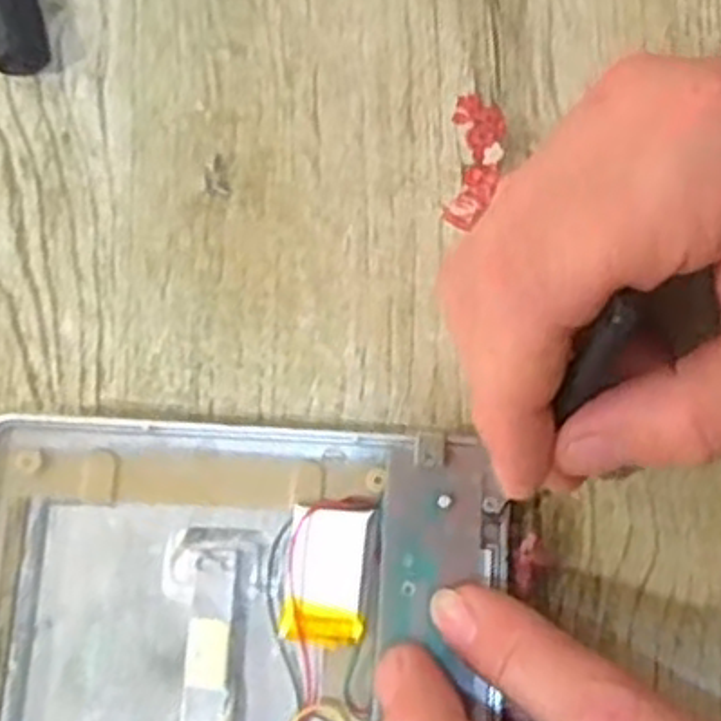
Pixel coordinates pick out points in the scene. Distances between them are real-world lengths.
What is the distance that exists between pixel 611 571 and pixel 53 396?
149 millimetres

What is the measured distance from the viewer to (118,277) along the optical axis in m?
0.292

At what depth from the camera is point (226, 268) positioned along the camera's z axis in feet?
0.948

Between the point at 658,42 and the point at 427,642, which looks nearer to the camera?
the point at 427,642

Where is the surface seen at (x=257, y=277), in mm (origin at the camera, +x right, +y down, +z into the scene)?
(-26, -22, 287)

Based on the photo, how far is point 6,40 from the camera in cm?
29.7

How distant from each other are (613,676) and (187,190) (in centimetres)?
16.6

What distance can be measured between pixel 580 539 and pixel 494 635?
0.132 ft

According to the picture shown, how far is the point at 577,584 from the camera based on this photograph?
261 mm

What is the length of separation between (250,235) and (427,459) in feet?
0.257

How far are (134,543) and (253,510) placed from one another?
0.031 metres

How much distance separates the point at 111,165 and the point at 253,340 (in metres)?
0.063

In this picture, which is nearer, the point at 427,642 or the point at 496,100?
the point at 427,642

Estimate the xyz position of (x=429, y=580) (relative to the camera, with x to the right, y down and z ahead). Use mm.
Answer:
(17, 52, 255)

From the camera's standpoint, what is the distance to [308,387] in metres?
0.280

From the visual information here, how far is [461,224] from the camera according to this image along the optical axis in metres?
0.283

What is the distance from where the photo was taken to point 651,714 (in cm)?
21.1

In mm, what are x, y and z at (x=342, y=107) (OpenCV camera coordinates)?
(-4, -69, 293)

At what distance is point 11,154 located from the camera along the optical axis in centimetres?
30.3

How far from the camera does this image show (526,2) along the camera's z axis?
29.3cm
